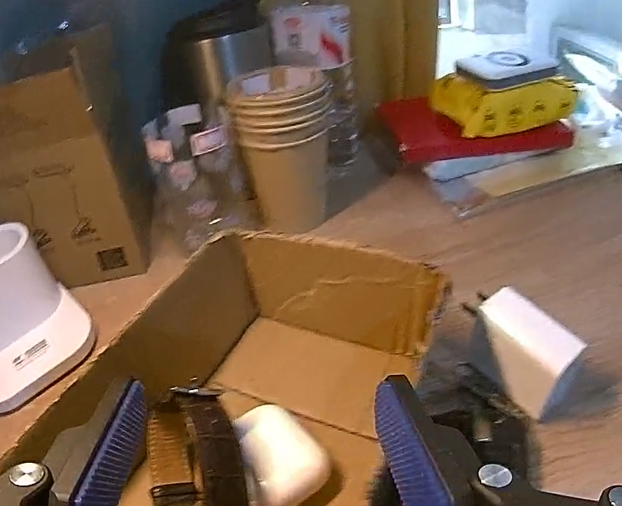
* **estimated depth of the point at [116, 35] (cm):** 33
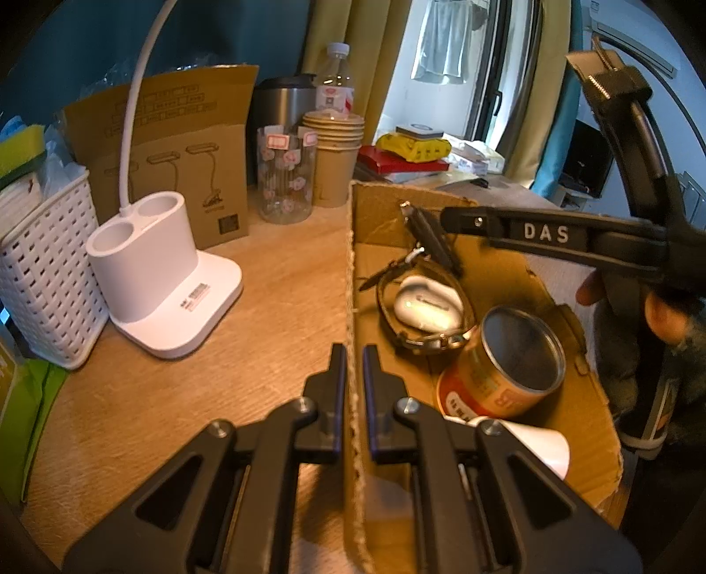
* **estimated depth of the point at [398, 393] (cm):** 8
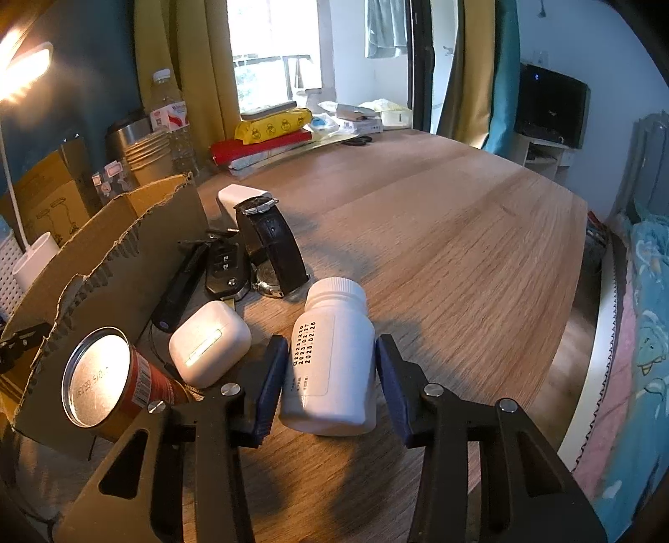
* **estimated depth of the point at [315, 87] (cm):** 185
